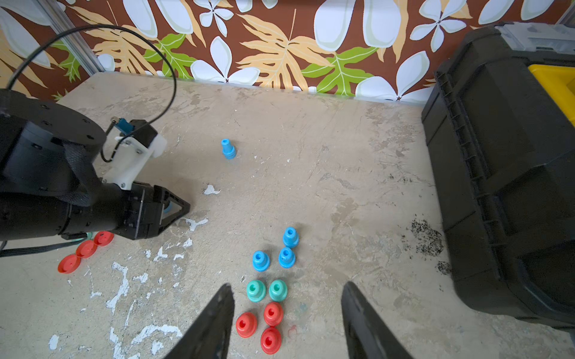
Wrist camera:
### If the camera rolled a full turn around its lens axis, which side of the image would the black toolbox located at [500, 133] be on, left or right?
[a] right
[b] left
a

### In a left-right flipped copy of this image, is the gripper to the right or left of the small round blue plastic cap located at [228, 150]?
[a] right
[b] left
b

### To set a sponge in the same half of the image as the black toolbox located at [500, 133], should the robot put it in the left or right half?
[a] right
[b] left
a

